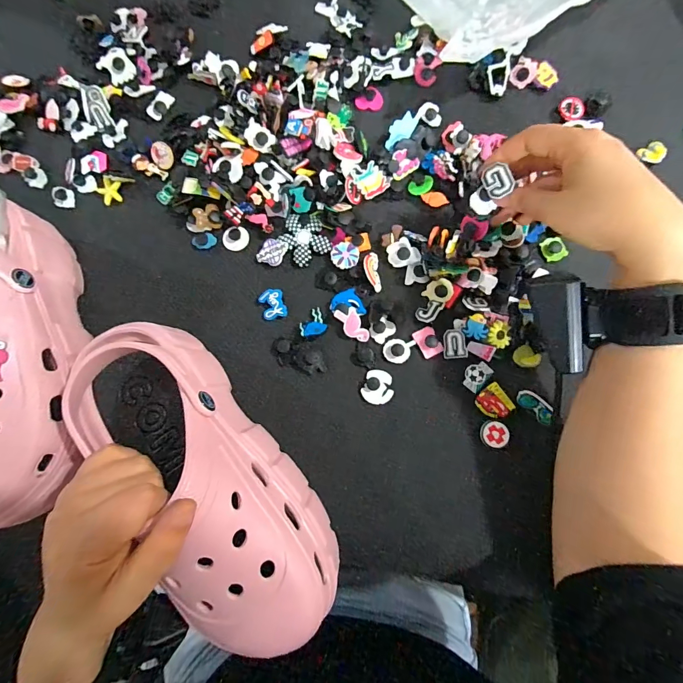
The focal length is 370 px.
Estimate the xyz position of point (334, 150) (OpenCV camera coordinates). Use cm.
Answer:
(-0.7, -18.6, 36.2)

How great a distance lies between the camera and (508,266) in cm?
34.6

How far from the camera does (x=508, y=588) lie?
29.0cm

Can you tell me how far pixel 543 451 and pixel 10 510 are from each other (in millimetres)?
404

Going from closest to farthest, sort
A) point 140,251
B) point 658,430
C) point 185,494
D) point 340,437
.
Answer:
point 185,494 < point 658,430 < point 340,437 < point 140,251

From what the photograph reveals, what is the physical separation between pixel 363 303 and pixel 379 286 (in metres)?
0.02

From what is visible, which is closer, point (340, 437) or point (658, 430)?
point (658, 430)

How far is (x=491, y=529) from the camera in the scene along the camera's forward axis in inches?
12.13

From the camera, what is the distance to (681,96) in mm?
380

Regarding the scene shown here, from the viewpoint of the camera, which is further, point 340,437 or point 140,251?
point 140,251

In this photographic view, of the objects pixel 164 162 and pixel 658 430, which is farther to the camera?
pixel 164 162

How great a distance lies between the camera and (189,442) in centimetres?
22.4

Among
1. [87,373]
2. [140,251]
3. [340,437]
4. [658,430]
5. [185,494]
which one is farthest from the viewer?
[140,251]

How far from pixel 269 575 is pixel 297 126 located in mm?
371

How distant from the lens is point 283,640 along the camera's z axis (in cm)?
23.9

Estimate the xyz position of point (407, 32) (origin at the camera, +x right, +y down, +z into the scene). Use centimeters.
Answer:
(7.0, -32.8, 39.4)

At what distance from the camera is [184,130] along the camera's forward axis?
0.37 metres

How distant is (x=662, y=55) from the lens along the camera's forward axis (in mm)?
390

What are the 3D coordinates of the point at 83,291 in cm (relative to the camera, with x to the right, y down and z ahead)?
(-24.6, -4.8, 35.4)

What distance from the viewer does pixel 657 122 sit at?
0.37 metres

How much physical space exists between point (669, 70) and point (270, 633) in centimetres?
62.8

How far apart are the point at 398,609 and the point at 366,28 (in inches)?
25.29

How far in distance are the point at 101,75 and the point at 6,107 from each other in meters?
0.10
